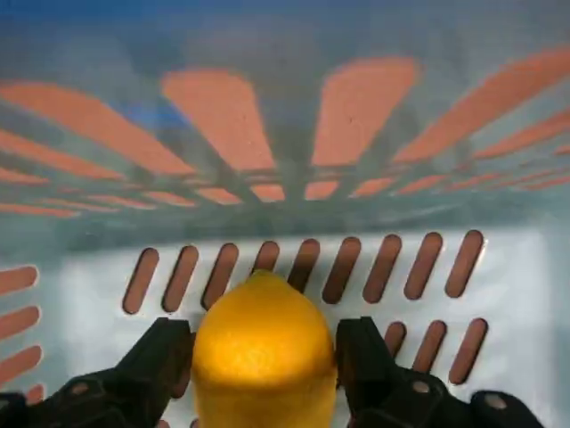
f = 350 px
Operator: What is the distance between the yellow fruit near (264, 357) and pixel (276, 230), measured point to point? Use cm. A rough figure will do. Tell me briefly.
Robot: Just about 8 cm.
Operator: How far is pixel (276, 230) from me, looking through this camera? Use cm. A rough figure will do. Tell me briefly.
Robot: The camera is 19 cm from pixel (276, 230).
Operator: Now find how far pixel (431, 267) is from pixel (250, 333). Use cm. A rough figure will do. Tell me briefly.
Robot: 11 cm
